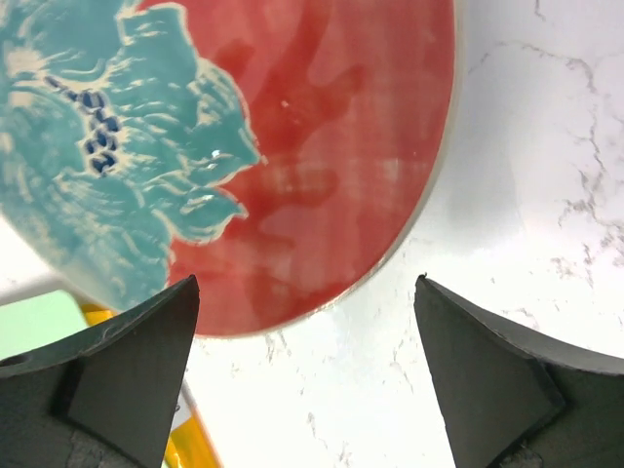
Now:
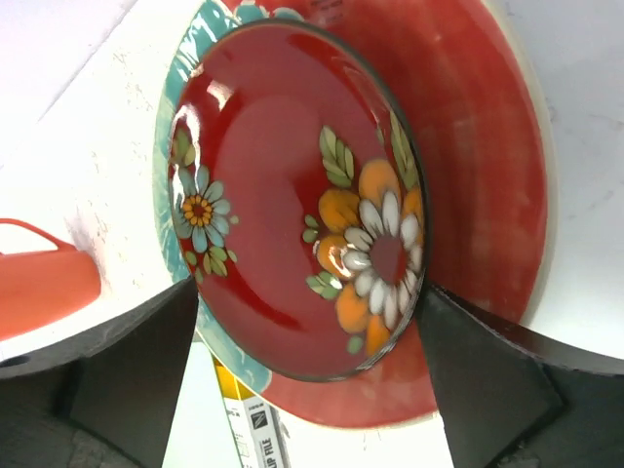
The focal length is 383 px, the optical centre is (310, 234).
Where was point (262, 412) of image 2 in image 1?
hidden
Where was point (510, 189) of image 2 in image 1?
[415, 28]
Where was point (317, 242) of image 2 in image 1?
moved
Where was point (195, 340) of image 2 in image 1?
[51, 291]
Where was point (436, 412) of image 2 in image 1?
[354, 284]
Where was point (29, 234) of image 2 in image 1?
out of view
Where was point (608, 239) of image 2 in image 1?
[485, 99]
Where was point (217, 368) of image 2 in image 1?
[89, 316]
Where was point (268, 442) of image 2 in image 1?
hidden
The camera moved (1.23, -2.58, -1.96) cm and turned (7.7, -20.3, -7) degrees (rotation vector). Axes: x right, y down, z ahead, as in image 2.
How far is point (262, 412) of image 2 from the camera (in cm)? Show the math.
Match in image 1: hidden, so can't triangulate
Depth ~ 27.0 cm
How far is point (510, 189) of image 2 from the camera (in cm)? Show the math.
Match in image 1: (415, 28)
Lens distortion: small
Without the rotation = (415, 28) rotated by (-7.7, 20.3, 7) degrees = (597, 83)
Disparity in y = 83 - 189 = -106 px
Pixels from centre = 83 - 234 = -151 px
Depth = (focal length * move down - pixels from centre * move ahead) / disparity = (383 * (-2.58) - (-151) * (-1.96)) / (-106) = (-988.14 - 295.96) / (-106) = -1284.1 / (-106) = 12.1 cm
